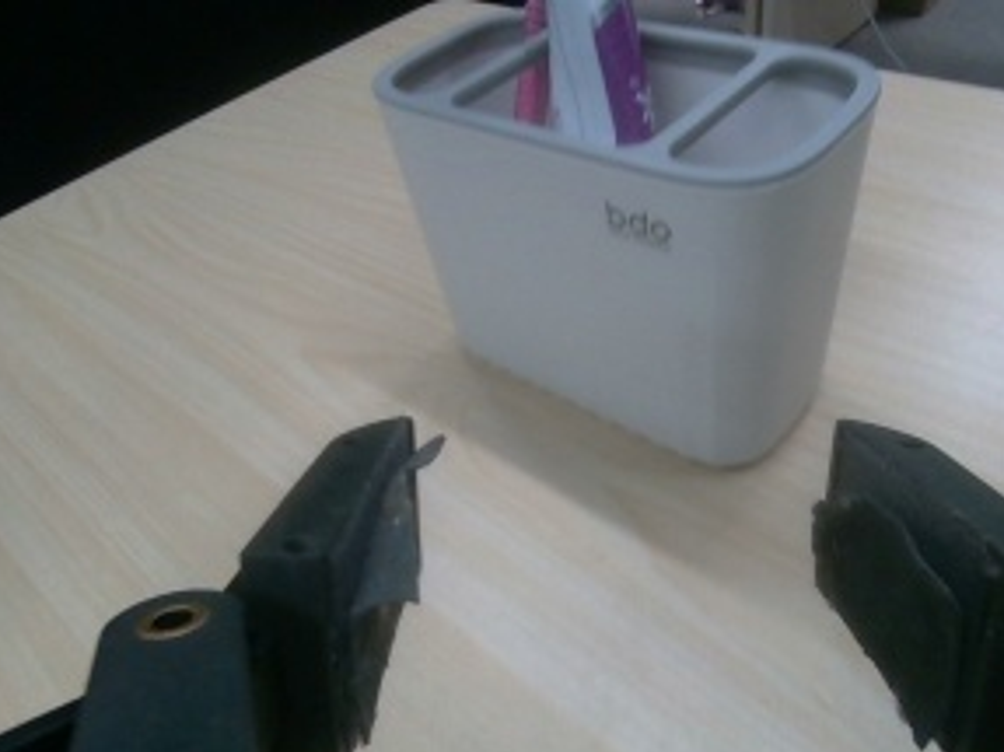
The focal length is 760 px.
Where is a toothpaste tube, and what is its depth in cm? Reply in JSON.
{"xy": [599, 85], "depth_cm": 23.7}
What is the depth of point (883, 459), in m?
0.088
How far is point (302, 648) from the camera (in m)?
0.070
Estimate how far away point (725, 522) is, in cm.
25.0
